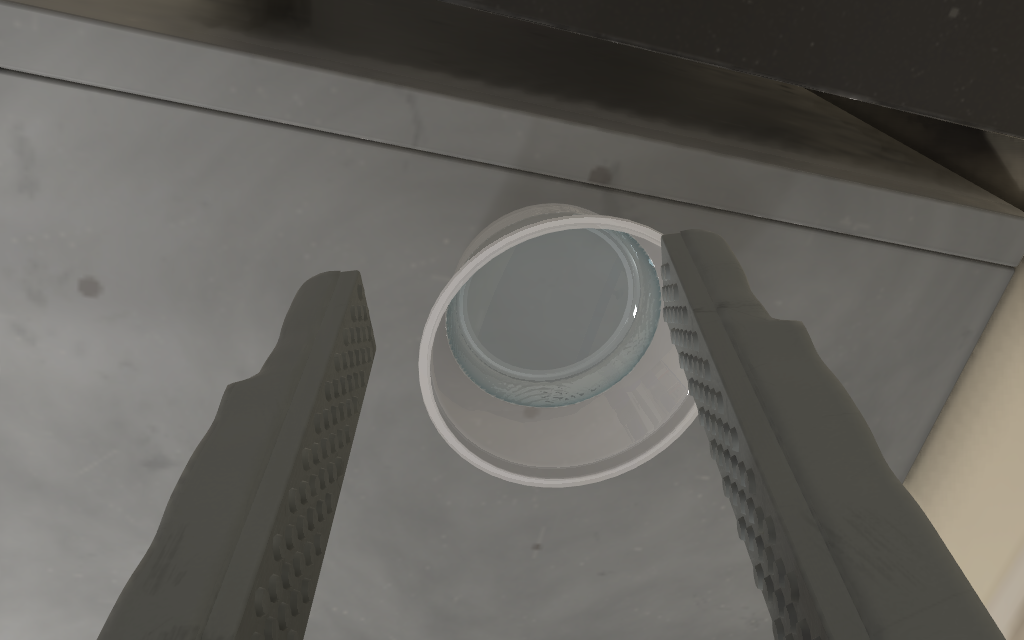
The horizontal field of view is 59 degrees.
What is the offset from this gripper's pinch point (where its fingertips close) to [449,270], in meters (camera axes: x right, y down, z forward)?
(-0.027, -0.016, 0.217)

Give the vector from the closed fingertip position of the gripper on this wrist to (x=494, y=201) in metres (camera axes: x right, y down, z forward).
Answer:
(-0.008, -0.043, 0.205)

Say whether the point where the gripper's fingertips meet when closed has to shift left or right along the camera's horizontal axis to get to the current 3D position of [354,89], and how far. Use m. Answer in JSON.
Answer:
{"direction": "left", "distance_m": 0.060}

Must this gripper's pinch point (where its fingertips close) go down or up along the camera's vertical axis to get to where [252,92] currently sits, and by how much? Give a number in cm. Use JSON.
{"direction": "up", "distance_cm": 7.9}

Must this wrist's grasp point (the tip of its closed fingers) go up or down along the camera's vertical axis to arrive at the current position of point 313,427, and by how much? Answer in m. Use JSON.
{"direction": "down", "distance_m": 0.020}

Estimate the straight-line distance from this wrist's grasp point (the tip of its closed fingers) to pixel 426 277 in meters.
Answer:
0.22

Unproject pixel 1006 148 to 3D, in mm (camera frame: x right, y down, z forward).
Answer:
(242, -84, 447)

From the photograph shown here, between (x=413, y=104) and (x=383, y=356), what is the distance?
11.2cm

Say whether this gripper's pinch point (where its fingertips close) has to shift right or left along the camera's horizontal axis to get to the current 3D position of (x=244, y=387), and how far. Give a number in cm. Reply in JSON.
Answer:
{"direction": "left", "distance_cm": 3.8}

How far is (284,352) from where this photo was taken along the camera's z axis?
5.44 inches

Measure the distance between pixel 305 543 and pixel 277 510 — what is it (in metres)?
0.01

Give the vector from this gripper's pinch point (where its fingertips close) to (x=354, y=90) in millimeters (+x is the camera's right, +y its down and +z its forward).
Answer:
(-60, -81, 176)

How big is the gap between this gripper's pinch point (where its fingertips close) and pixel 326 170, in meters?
0.21

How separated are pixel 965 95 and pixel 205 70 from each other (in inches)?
12.63

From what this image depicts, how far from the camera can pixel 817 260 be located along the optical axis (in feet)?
1.34

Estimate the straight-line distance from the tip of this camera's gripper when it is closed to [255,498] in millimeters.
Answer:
73

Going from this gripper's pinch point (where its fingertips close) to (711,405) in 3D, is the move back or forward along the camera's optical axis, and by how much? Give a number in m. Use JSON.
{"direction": "back", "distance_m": 0.045}

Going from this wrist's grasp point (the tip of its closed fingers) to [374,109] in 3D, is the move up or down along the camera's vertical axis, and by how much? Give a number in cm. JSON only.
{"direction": "up", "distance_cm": 7.5}

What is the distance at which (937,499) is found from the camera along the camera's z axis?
1.496ft

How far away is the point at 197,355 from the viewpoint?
1.265 feet
